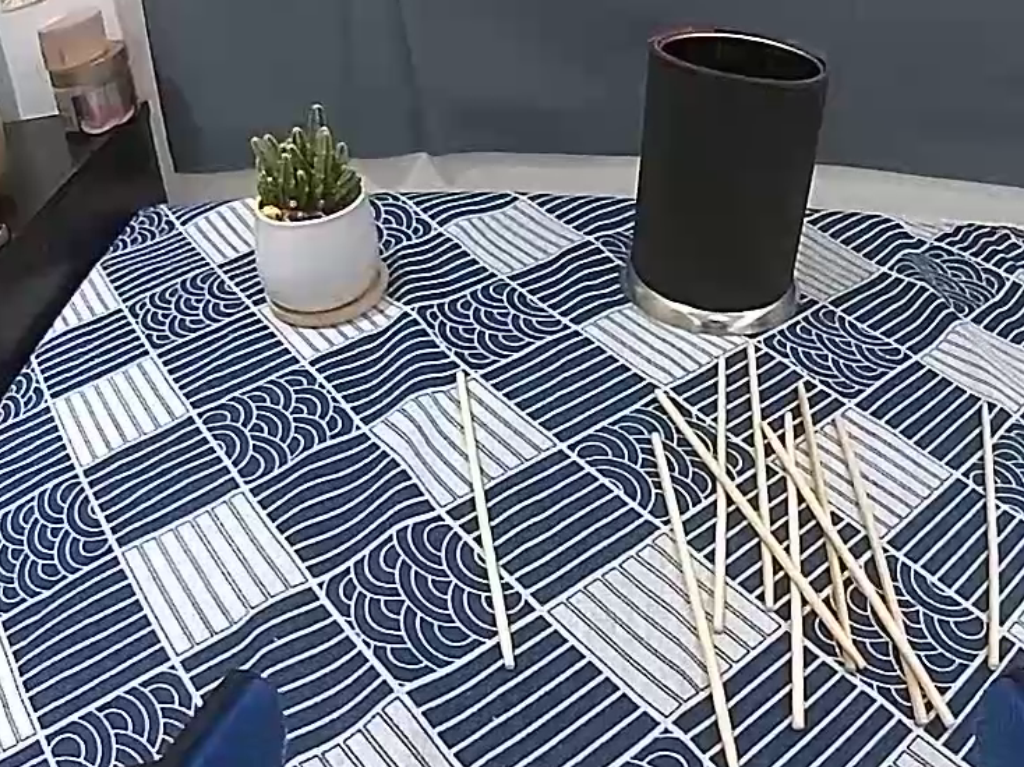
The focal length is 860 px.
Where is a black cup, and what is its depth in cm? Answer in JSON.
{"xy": [733, 105], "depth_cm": 43.6}
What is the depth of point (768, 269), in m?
0.51
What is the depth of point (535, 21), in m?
0.61
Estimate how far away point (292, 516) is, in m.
0.39
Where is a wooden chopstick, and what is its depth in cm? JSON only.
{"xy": [685, 564], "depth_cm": 38.6}
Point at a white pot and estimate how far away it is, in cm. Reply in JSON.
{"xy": [321, 261], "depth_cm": 47.7}
